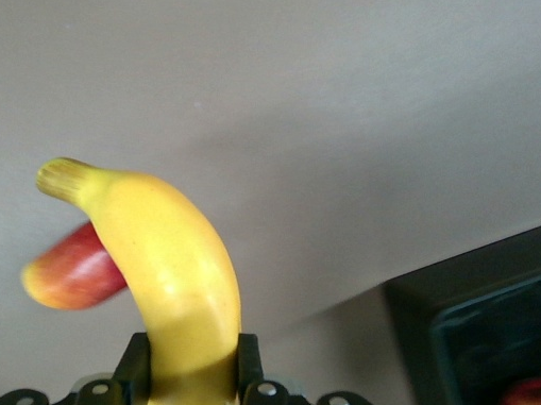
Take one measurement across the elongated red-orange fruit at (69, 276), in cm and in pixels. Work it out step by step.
Actual span ≈ 5.7 cm
Edges: (52, 247), (88, 307)
Apparent span = √((88 − 52)² + (307 − 247)²) = 70 px
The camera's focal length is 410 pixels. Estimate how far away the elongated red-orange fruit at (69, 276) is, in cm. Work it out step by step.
Distance = focal length × actual span / apparent span = 410 × 5.7 / 70 = 33.4 cm
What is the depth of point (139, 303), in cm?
15.0
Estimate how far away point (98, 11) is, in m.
0.351
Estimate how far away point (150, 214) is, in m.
0.148
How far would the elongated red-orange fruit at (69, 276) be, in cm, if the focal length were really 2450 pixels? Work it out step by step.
Distance = focal length × actual span / apparent span = 2450 × 5.7 / 70 = 199.5 cm
